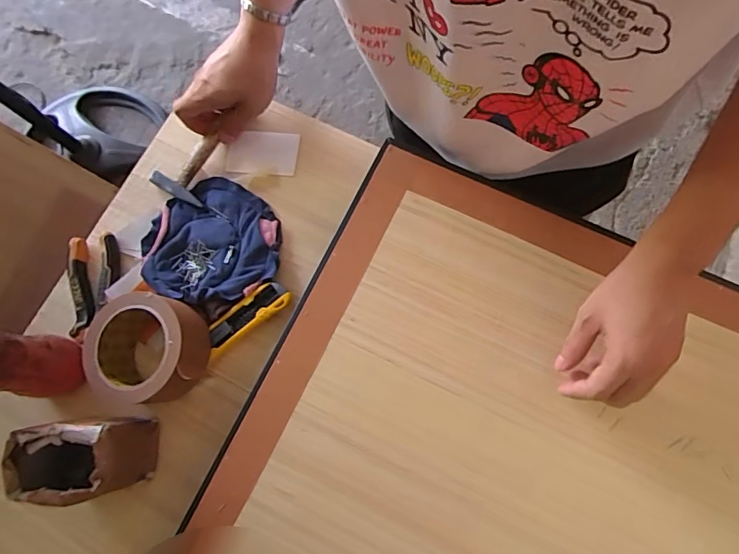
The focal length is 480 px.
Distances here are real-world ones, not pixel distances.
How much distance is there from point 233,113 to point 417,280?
281mm

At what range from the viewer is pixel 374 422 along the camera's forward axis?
452mm

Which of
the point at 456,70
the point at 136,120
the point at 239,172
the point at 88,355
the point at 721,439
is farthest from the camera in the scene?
the point at 136,120

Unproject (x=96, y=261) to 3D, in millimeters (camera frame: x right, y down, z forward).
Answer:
(-300, -17, 541)

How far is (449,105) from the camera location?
0.386 metres

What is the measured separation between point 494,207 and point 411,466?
0.271 meters

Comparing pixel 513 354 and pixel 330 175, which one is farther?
pixel 330 175

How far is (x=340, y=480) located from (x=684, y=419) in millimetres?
321

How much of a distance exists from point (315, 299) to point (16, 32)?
1.791 metres

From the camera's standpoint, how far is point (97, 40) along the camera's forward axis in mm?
1567

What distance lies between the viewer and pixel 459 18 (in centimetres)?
27.6

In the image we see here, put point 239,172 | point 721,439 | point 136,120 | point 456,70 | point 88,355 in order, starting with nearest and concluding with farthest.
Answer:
point 456,70 → point 721,439 → point 88,355 → point 239,172 → point 136,120

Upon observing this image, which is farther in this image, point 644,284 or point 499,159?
point 499,159

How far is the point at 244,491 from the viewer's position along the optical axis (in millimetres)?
441

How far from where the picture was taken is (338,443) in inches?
17.66

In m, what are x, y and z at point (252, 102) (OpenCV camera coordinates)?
(-0.124, -0.187, 0.514)

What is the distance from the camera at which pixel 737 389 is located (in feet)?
1.361

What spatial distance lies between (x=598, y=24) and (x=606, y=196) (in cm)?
41.0

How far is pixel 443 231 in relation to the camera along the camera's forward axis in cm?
48.3

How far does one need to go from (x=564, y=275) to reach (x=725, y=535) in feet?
0.837

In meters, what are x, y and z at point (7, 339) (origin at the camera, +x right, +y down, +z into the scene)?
(-0.311, 0.054, 0.426)

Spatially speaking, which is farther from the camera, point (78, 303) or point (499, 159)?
point (78, 303)

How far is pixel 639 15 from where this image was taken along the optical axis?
229mm
